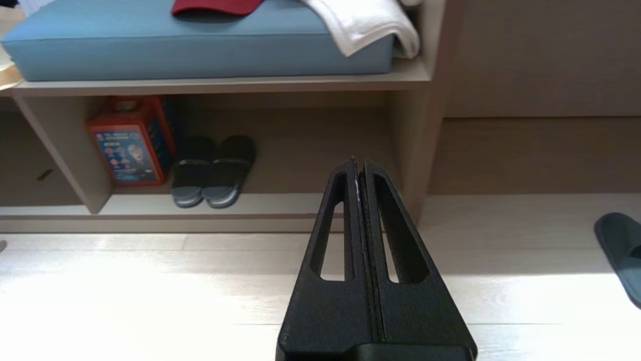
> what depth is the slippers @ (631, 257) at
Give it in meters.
0.846 meters
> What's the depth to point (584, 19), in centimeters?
108.1 centimeters
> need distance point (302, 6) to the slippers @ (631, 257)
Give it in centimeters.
94.0 centimeters
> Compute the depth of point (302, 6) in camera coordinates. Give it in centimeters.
69.4 centimeters
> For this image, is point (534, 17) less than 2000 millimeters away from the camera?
yes
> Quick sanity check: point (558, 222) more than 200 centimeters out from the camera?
no
